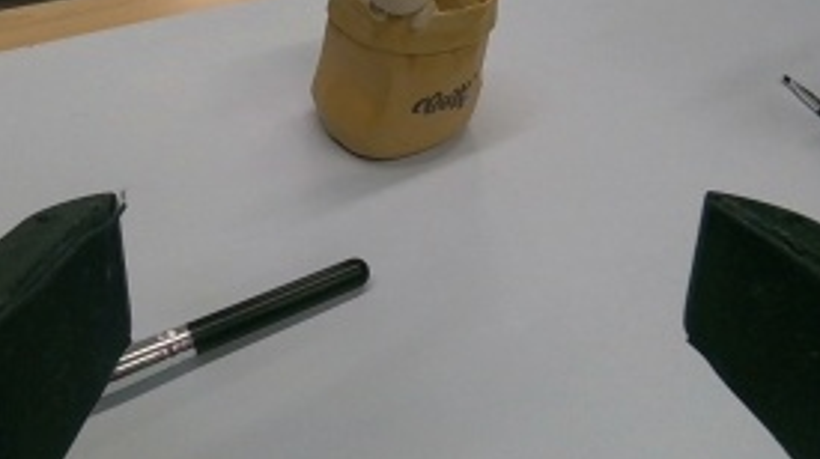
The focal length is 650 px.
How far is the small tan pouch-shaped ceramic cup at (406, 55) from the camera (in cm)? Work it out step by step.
Actual size ≈ 7.6 cm
Edges: (324, 40), (482, 70)
Size in the image = √((482 − 324)² + (70 − 40)²) = 161 px
Distance = focal length × actual size / size in the image = 650 × 7.6 / 161 = 30.7 cm
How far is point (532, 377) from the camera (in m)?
0.232
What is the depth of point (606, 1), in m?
0.479
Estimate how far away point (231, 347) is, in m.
0.233
